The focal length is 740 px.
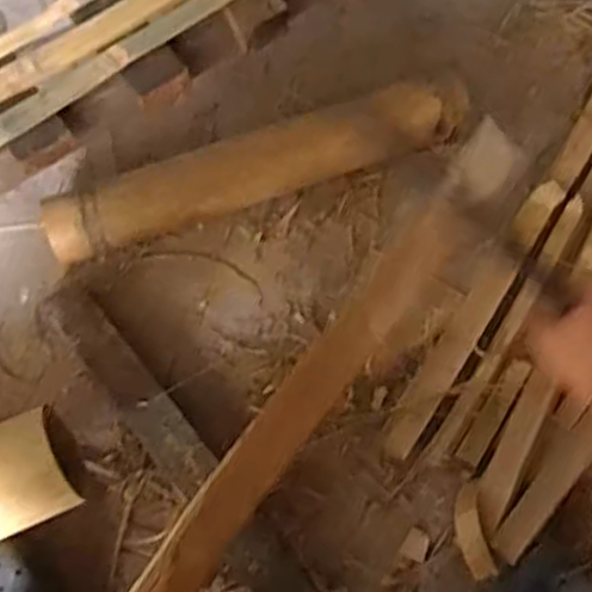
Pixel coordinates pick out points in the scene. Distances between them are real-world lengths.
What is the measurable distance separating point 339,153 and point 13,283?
0.49 m

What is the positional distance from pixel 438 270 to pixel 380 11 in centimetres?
45.7

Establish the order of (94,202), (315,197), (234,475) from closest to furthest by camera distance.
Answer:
(234,475)
(94,202)
(315,197)

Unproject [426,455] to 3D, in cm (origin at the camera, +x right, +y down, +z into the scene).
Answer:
(15.8, 19.3, 90.0)

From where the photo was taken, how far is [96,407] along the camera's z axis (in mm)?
948

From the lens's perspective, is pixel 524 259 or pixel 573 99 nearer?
pixel 524 259

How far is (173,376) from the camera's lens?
37.51 inches

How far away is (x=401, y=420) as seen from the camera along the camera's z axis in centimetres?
90.9

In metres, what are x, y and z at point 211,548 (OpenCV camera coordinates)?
(-0.049, 0.147, 0.425)

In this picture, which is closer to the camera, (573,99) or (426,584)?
(426,584)

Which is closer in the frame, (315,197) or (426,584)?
(426,584)

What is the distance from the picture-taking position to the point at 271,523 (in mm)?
845

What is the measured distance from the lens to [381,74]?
3.763ft

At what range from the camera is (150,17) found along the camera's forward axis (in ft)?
2.54

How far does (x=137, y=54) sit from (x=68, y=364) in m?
0.42

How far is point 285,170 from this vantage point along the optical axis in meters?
1.05

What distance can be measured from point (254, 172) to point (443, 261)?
11.34 inches

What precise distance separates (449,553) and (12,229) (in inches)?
28.57

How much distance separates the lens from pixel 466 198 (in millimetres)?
570

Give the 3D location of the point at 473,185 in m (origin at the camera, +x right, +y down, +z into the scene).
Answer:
(0.134, -0.083, 0.568)

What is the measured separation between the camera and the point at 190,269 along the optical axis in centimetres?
100.6

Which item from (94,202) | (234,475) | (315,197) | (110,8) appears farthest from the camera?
(315,197)

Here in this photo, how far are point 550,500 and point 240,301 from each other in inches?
17.86
